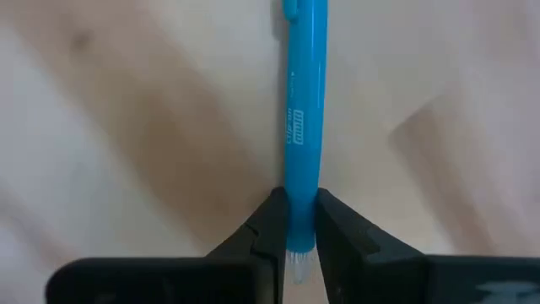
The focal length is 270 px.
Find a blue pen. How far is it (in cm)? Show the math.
Location: (302, 56)
Opposite edges: (286, 140), (321, 140)
Size in pixels = 321 - 286 = 35 px
Real size ≈ 1.2 cm
Distance from the camera = focal length * real size / size in pixels = 270 * 1.2 / 35 = 9.3 cm
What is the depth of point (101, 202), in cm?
9.7
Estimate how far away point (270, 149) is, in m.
0.105
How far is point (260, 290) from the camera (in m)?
0.039
